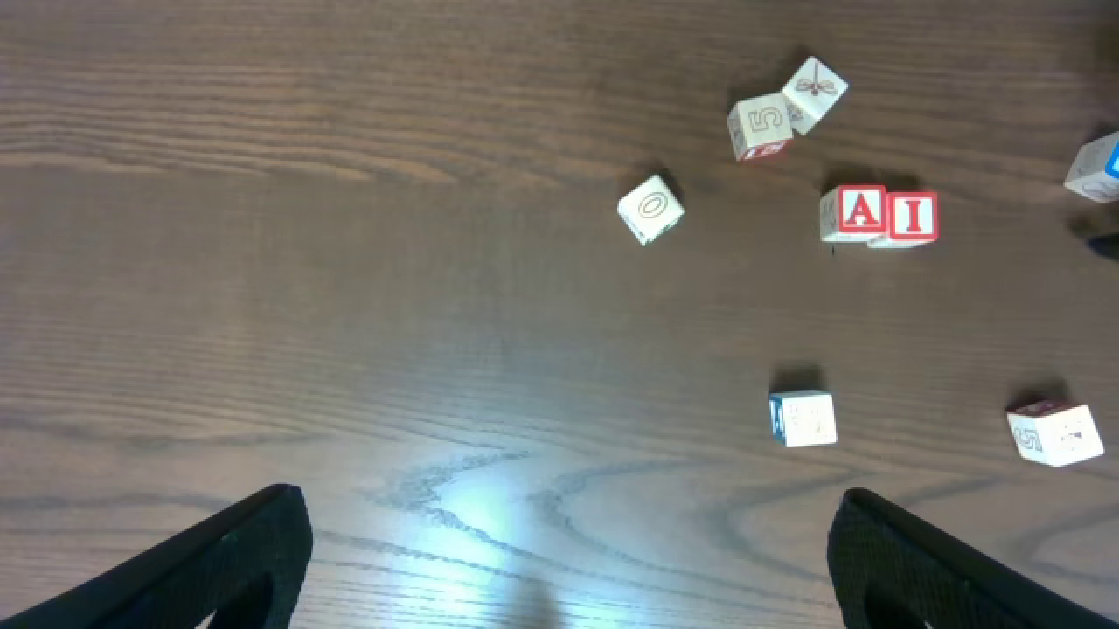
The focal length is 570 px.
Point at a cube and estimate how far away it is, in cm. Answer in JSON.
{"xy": [651, 210], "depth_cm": 35.5}
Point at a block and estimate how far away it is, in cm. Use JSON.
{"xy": [1058, 442], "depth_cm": 33.6}
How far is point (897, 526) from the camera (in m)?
0.078
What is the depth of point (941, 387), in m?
0.369
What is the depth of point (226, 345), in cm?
40.1
